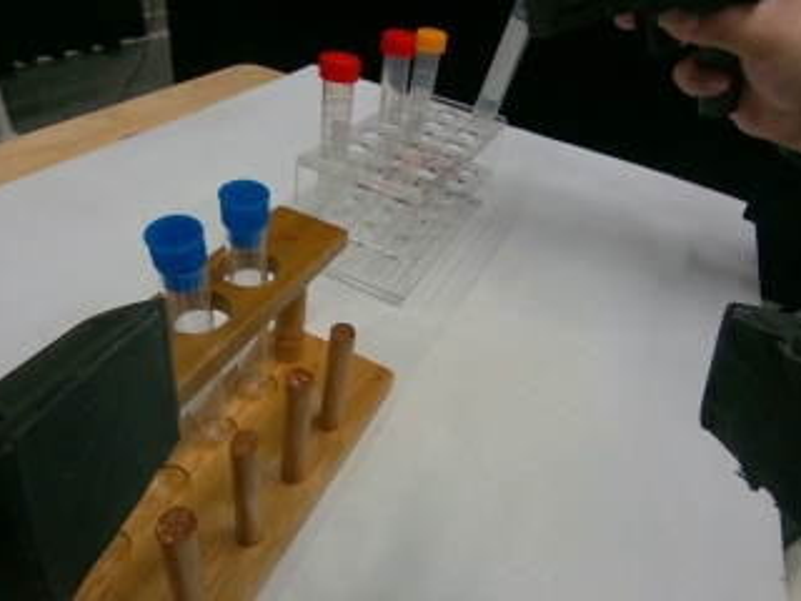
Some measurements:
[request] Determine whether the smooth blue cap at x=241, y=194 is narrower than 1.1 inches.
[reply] Yes.
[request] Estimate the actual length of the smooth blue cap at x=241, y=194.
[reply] Physically, the smooth blue cap at x=241, y=194 is about 0.8 inches in length.
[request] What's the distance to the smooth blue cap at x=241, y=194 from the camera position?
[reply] From the lens, the smooth blue cap at x=241, y=194 is about 6.9 inches away.
